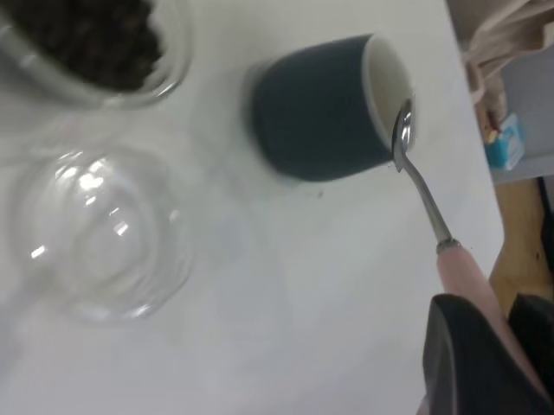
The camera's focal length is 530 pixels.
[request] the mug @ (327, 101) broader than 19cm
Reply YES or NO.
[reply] NO
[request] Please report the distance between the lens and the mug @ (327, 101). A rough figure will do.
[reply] About 32cm
